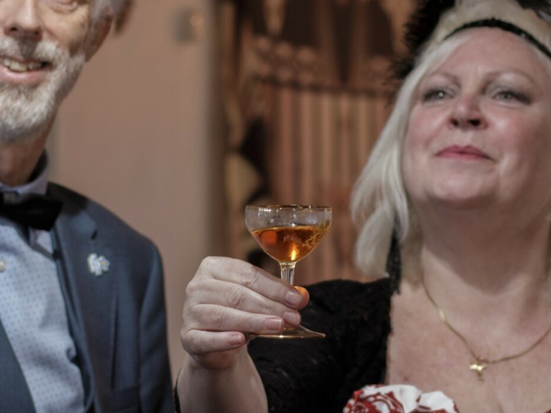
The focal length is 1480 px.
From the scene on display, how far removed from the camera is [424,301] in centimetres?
236

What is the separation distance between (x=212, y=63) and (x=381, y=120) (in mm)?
1169

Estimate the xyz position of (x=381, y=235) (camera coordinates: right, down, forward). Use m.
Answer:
(0.18, 0.05, 2.45)

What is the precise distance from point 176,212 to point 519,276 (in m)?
2.56

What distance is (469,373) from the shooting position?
2258 mm

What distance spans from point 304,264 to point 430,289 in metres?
2.93

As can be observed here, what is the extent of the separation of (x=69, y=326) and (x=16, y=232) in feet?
0.51

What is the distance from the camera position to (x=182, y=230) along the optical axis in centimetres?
486

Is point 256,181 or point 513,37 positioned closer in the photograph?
point 513,37

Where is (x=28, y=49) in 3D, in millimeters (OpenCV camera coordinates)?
(-338, -215, 2029)

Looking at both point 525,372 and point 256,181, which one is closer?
point 525,372

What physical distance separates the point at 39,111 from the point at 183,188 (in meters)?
2.84

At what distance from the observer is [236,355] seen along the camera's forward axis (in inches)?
71.8

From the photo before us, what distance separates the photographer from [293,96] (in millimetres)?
5309

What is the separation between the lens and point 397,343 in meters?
2.29

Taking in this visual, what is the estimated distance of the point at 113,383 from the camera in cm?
209

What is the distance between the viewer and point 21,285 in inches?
81.3

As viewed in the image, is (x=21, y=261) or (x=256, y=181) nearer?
(x=21, y=261)

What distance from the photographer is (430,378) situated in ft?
7.36

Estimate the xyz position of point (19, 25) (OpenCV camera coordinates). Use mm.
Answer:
(-349, -248, 2025)

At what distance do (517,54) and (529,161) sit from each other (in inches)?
7.2
